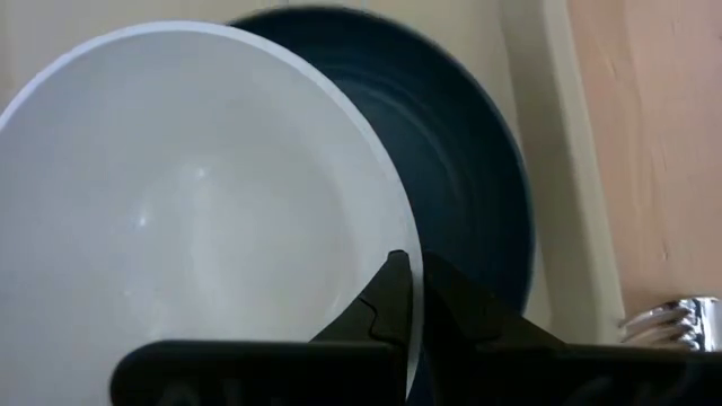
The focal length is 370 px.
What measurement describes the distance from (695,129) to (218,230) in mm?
203

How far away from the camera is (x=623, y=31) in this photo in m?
0.160

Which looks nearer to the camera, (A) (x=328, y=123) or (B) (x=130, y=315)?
(A) (x=328, y=123)

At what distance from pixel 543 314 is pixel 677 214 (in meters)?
0.070

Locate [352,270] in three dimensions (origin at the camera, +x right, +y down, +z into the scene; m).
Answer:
(-0.004, 0.022, 0.130)

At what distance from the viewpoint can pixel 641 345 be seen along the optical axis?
0.516ft

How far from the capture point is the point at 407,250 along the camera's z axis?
9.6 cm

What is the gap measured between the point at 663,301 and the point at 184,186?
0.205m

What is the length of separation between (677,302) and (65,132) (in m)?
0.243

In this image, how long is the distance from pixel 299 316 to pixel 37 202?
3.91 inches

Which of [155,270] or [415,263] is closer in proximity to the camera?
[415,263]

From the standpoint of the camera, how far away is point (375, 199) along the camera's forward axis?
0.112 metres

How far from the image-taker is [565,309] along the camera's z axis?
15.5 cm

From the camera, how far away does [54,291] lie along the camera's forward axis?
12.8cm

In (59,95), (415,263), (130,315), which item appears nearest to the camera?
(415,263)

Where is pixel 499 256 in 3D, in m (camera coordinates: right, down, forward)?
(0.055, 0.020, 0.149)

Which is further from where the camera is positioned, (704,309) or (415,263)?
(704,309)

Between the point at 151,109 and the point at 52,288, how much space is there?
73 mm

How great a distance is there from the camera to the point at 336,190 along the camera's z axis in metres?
0.127

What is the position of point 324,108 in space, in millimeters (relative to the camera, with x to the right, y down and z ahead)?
(-11, -28, 105)

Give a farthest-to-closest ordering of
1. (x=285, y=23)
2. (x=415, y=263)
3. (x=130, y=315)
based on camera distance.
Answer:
(x=285, y=23) > (x=130, y=315) > (x=415, y=263)

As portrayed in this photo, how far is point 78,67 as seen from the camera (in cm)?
11.0

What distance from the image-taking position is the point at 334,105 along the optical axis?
3.88 inches
